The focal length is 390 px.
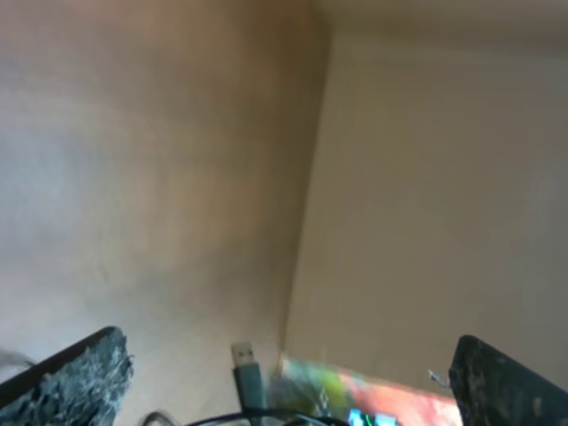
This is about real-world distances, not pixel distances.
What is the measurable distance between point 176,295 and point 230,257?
0.426ft

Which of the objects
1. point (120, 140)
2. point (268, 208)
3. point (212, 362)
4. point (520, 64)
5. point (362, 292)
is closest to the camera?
point (120, 140)

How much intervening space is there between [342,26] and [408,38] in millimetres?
137

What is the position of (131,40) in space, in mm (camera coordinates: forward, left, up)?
(289, 114, 129)

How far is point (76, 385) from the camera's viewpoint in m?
0.075

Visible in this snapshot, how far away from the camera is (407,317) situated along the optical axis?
0.873 metres

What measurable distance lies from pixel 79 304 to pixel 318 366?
2.555ft

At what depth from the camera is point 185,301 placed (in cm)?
44.3

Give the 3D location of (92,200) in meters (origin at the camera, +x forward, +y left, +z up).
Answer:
(0.283, 0.140, 0.009)

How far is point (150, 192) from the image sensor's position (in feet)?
1.137

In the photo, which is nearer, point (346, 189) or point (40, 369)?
point (40, 369)

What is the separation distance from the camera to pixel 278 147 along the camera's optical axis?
64.8 cm

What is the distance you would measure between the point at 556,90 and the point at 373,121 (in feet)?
1.169

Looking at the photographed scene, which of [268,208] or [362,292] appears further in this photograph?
[362,292]

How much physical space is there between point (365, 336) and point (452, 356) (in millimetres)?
199

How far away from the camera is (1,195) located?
0.219 metres

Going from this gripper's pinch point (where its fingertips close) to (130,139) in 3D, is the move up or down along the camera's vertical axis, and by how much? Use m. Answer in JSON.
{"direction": "up", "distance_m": 0.093}

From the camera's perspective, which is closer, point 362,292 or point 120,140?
point 120,140

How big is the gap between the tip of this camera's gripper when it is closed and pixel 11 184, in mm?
209

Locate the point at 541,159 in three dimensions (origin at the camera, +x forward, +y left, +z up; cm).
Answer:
(75.1, -51.8, 10.8)

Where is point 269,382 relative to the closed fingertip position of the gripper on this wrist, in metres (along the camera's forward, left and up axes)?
(0.805, 0.036, -0.365)

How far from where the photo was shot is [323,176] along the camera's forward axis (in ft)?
2.948

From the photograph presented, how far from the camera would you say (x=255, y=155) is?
55.9cm

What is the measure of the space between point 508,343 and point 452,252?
0.231 meters

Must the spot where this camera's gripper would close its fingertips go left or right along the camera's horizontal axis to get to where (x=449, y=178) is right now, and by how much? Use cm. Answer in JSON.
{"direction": "right", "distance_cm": 35.1}

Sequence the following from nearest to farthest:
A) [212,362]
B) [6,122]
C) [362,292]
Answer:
[6,122], [212,362], [362,292]

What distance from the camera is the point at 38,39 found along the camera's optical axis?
0.222 metres
